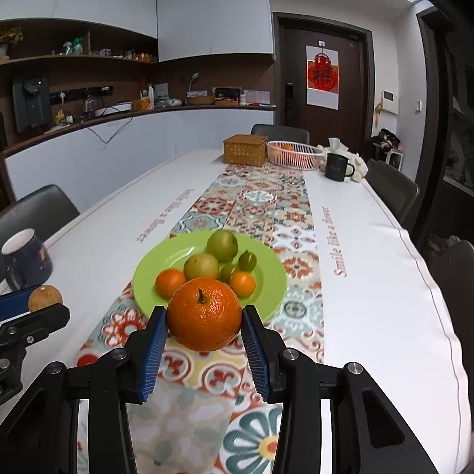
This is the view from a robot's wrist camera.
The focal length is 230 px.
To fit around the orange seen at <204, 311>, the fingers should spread 3.7cm.
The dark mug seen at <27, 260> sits 29.6cm from the camera.
